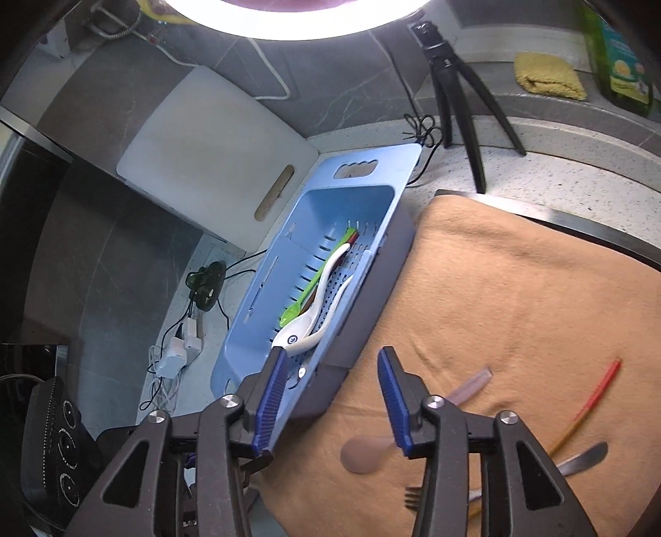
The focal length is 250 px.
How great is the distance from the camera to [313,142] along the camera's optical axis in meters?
0.50

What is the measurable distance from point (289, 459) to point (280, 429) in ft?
0.29

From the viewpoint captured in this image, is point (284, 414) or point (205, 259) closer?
point (284, 414)

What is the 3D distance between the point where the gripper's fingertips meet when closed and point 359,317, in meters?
0.11

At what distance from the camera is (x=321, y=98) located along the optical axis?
36.3 cm

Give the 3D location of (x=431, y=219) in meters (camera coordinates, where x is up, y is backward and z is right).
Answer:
(0.070, -0.243, 0.102)

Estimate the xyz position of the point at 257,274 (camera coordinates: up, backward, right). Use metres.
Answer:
(0.017, -0.341, -0.102)

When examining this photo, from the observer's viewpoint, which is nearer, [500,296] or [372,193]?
[500,296]

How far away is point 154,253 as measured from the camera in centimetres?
61.2

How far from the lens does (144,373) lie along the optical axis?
64.9 cm

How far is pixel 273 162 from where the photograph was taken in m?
0.48

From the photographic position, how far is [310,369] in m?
0.21

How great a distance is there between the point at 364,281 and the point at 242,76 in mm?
469

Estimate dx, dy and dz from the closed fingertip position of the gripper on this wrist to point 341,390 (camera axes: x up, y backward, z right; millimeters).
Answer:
(-67, -114, 9)

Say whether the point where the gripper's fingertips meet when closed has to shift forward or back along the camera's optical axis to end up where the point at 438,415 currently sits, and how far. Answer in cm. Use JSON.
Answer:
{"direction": "back", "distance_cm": 5.9}

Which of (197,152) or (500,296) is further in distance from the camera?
(197,152)

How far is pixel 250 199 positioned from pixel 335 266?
0.27 metres

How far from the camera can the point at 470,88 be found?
21.2 centimetres

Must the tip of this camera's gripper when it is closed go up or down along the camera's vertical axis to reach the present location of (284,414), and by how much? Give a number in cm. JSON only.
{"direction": "down", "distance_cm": 7.8}

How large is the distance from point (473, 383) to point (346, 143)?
47.1 centimetres

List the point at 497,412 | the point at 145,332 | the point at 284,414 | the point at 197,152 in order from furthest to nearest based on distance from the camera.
the point at 145,332
the point at 197,152
the point at 284,414
the point at 497,412

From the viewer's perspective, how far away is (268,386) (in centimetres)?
9.0

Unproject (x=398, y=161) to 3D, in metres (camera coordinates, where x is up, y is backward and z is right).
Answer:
(0.136, -0.246, 0.071)

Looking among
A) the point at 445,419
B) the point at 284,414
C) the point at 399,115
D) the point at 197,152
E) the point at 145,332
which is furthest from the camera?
the point at 145,332

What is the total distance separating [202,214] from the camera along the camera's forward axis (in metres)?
0.44

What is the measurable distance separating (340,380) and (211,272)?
49.9 centimetres

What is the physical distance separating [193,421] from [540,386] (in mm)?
215
